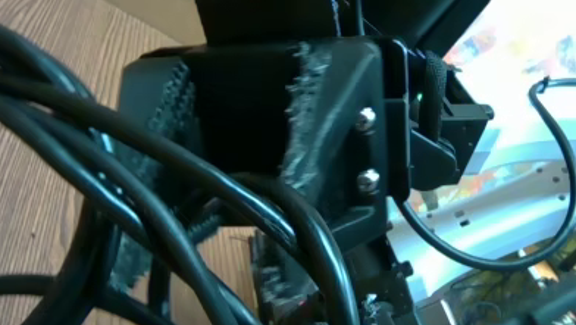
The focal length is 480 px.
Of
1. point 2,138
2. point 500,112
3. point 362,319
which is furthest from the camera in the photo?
point 2,138

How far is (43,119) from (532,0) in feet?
3.461

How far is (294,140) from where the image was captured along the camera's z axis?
0.129m

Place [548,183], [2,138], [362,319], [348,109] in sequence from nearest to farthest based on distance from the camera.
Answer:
[362,319] → [348,109] → [548,183] → [2,138]

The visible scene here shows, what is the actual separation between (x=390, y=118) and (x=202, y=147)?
0.070 metres

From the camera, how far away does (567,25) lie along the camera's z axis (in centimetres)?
97.6

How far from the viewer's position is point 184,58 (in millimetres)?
171

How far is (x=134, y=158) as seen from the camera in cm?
11.7

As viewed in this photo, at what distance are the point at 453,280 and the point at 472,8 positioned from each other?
258 millimetres

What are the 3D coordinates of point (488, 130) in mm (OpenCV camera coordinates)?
(129, -21, 292)

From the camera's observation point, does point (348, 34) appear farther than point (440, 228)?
No

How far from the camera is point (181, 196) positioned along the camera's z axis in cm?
12.2

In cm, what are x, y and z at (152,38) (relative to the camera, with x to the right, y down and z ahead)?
(-21.6, -20.1, 81.3)

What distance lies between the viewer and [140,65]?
169 mm

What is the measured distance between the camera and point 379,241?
0.414 m

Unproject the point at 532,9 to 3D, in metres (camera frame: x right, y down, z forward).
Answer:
(0.517, -0.325, 0.944)

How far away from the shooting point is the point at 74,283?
0.106 metres

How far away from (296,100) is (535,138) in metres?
0.246

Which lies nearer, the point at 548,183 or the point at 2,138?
the point at 548,183

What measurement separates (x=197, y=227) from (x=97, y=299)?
0.087 feet

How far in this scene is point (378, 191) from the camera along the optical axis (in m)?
0.153

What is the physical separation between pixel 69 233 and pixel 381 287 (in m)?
0.279
